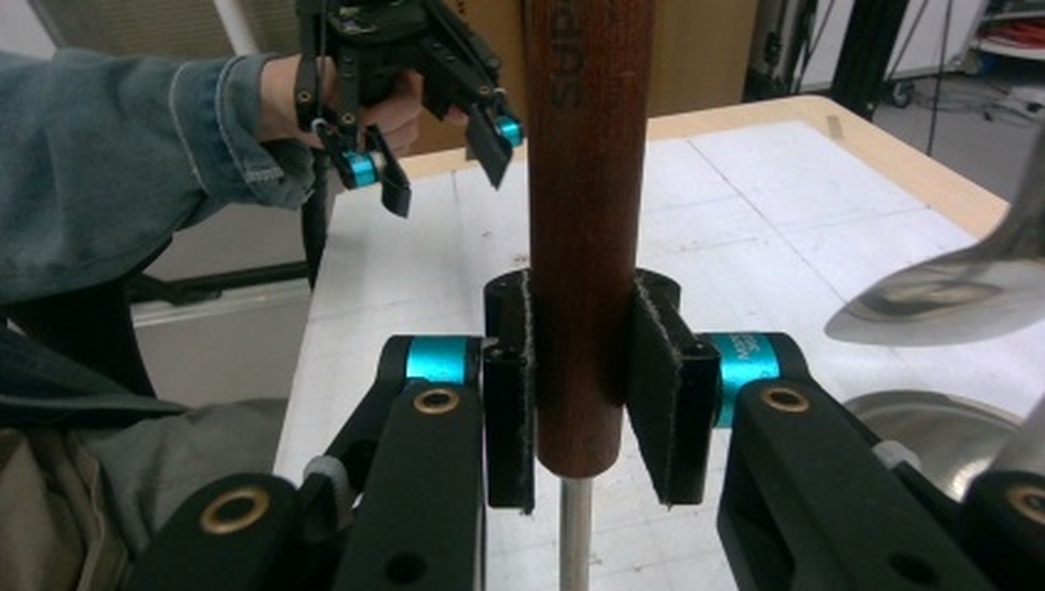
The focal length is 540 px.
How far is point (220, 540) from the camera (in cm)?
4.9
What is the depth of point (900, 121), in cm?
194.8
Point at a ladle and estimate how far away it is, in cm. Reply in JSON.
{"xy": [962, 299], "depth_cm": 24.1}
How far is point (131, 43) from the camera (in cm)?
237.0
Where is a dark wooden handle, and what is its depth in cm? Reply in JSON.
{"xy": [590, 38], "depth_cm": 7.1}
